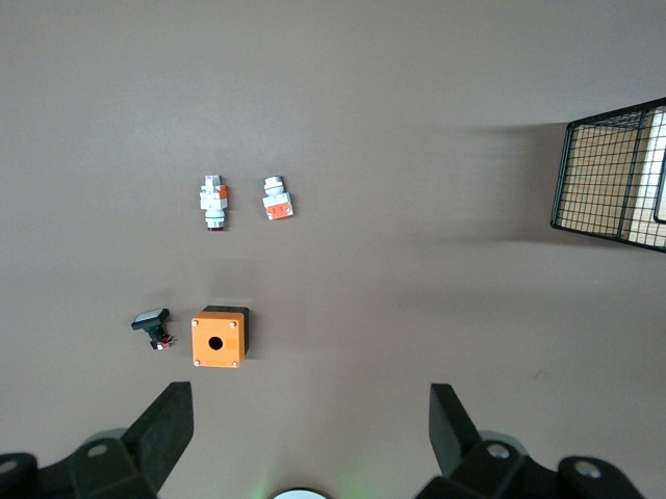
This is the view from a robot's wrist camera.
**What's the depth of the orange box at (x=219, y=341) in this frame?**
approximately 619 mm

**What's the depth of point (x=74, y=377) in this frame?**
approximately 696 mm

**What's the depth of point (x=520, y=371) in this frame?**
approximately 672 mm

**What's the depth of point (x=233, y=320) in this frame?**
approximately 604 mm

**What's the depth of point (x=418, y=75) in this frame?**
approximately 589 mm

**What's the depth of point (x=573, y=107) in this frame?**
approximately 591 mm

